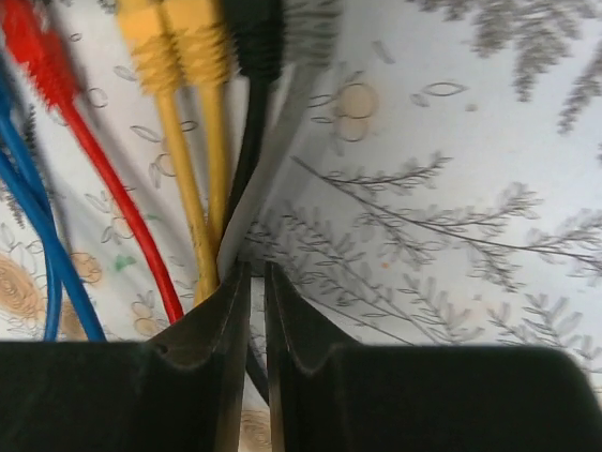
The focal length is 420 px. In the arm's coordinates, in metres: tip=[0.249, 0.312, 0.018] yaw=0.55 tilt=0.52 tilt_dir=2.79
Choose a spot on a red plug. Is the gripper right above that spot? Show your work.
Red plug: at (31, 41)
Going straight down, the gripper lands at: (255, 271)
Error right in the picture ≈ -0.066 m
Error up in the picture ≈ 0.076 m
Picture right, in the arm's axes = (cos(yaw), sin(yaw)) = (cos(0.55), sin(0.55)) = (0.853, 0.523)
Picture up, in the arm's axes = (-sin(yaw), cos(yaw)) = (-0.523, 0.853)
Move = error right × picture right + error up × picture up = -0.066 × (0.853, 0.523) + 0.076 × (-0.523, 0.853) = (-0.096, 0.030) m
New position = tip + move = (0.249, 0.312) + (-0.096, 0.030) = (0.153, 0.342) m
Distance to move = √((-0.096)² + 0.030²) = 0.101 m
Lined up (within 0.02 m)? 0.101 ≥ 0.02, so no
